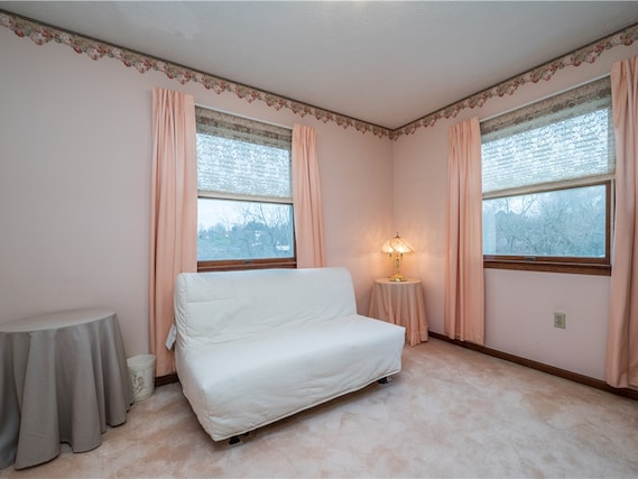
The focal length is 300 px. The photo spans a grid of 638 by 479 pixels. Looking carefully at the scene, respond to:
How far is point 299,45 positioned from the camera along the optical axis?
2.18 metres

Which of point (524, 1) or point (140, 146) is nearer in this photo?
point (524, 1)

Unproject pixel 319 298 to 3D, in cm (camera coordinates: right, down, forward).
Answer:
(1, 52, 257)

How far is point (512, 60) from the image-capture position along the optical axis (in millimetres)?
2303

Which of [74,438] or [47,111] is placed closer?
[74,438]

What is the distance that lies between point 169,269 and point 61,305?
673 mm

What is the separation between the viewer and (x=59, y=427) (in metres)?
1.68

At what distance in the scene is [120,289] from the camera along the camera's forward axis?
7.38ft

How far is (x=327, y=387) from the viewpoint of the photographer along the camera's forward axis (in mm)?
1913

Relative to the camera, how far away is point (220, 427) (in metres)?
1.56

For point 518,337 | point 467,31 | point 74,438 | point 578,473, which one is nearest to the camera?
point 578,473

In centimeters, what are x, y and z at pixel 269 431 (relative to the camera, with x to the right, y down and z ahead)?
(-29, 113, 176)

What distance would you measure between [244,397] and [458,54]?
2784 millimetres

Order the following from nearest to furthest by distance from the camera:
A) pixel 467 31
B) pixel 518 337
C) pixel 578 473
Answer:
pixel 578 473 → pixel 467 31 → pixel 518 337

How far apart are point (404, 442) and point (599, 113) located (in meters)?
2.63

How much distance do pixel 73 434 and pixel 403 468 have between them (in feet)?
5.63

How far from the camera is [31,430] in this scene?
1539mm

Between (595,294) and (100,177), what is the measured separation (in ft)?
12.1

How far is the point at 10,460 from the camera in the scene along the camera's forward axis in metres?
1.56

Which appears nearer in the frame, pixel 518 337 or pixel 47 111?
pixel 47 111

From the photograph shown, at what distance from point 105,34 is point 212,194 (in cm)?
127

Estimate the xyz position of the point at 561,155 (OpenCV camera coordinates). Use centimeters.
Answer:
(194, -67, 227)

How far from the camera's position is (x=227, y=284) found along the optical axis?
2251 mm
